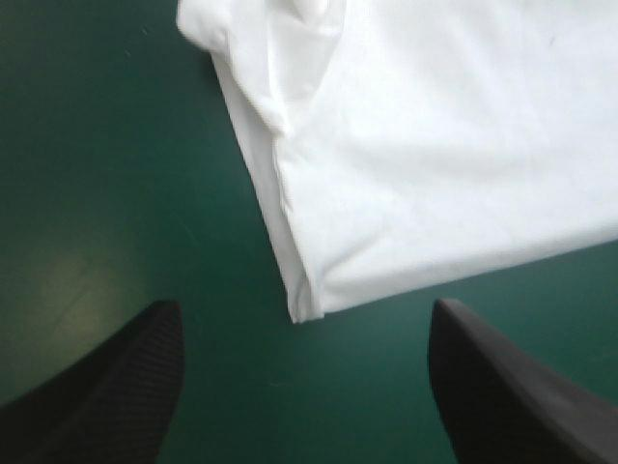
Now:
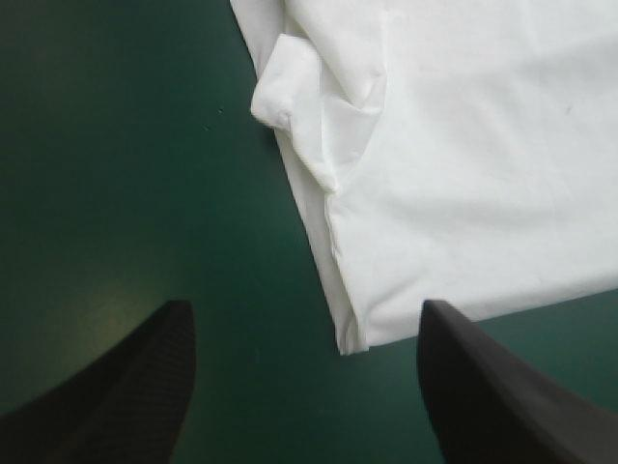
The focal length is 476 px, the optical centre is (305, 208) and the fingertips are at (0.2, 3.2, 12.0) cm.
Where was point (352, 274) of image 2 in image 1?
[305, 232]
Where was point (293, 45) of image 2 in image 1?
out of view
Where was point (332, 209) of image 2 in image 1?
[282, 155]
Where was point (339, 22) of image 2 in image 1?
out of view
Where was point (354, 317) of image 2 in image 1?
[307, 282]
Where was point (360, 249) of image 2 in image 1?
[314, 203]
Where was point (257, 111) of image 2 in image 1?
[185, 25]
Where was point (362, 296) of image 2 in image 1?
[316, 257]
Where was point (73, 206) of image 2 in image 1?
out of view
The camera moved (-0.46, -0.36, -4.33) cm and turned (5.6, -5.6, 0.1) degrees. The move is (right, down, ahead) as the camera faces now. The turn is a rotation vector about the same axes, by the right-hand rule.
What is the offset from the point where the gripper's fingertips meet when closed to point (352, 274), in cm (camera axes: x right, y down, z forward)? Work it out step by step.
Same point in image 1: (305, 232)
Lens distortion: small
Without the rotation = (305, 232) rotated by (-5.6, 5.6, -0.1) degrees = (352, 279)
Disparity in y = 279 - 274 = 5 px, too small to triangulate
Estimated depth: about 27.4 cm
Right of the camera = (x - centre x) * depth / focal length = (352 - 305) * 27.4 / 476 = 2.7 cm
Down from the camera = (y - centre y) * depth / focal length = (274 - 208) * 27.4 / 476 = 3.8 cm
From the fingertips = (right, down, depth) - fingertips = (2.7, 3.8, 27.4) - (0.2, 3.2, 12.0) = (2.5, 0.6, 15.4) cm
Between the fingers? no
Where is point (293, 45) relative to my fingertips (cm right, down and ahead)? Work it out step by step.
Same point in image 1: out of view, so can't triangulate
Estimated depth: about 26.3 cm
Right of the camera = (x - centre x) * depth / focal length = (293 - 305) * 26.3 / 476 = -0.7 cm
Down from the camera = (y - centre y) * depth / focal length = (45 - 208) * 26.3 / 476 = -9.0 cm
From the fingertips = (right, down, depth) - fingertips = (-0.7, -9.0, 26.3) - (0.2, 3.2, 12.0) = (-0.9, -12.2, 14.3) cm
Between the fingers? no
